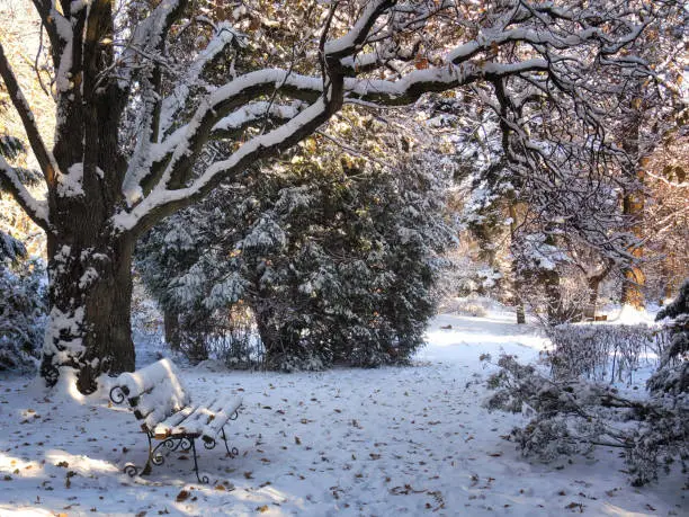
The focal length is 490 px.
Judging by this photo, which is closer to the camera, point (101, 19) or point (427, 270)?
point (101, 19)

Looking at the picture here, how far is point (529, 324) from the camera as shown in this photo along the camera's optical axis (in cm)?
1989

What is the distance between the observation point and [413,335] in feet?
42.0

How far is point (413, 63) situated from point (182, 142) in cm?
321

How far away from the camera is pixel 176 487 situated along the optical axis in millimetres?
4137

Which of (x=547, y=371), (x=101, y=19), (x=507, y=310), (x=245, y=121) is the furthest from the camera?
(x=507, y=310)

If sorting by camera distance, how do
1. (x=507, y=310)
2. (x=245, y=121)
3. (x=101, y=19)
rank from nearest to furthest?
(x=101, y=19) → (x=245, y=121) → (x=507, y=310)

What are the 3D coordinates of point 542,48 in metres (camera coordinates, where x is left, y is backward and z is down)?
(-2.48, -6.18, -2.63)

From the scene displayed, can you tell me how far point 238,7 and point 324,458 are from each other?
6.70m

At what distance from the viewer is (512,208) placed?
22.0 meters

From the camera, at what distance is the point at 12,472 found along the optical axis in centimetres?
400

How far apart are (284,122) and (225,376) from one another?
535 centimetres

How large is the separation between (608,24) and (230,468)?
23.4 ft

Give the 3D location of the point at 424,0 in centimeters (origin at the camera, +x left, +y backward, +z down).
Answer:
(-81, -496, -260)

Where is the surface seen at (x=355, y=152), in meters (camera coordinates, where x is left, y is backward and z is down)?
(-0.18, -8.51, -1.83)

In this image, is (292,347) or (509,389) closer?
(509,389)

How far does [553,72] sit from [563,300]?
29.8 feet

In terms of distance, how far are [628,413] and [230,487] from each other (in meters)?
3.74

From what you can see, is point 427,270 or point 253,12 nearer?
point 253,12

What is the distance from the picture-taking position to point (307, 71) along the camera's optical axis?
372 inches

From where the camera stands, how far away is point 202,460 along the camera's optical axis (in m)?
4.99

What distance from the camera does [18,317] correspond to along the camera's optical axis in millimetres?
8531

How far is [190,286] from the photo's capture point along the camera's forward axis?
11000mm
